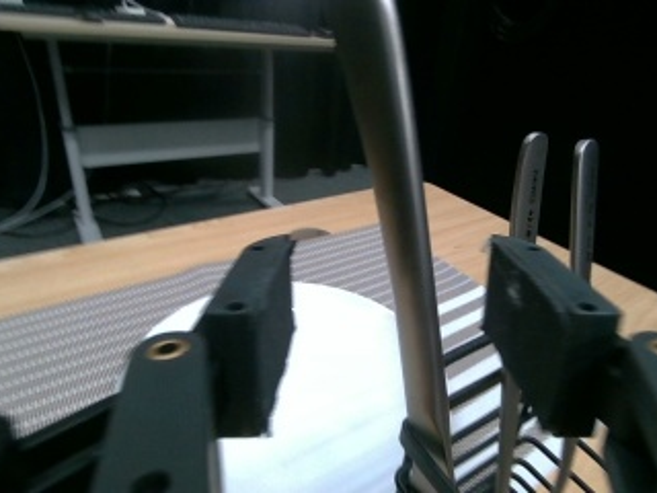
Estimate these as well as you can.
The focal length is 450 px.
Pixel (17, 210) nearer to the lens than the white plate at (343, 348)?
no
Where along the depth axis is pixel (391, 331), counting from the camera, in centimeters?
33 centimeters
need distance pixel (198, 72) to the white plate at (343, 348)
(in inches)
68 inches
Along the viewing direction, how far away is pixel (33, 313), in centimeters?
34 centimeters
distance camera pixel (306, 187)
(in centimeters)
221 centimeters
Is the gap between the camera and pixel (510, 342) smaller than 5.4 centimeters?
no
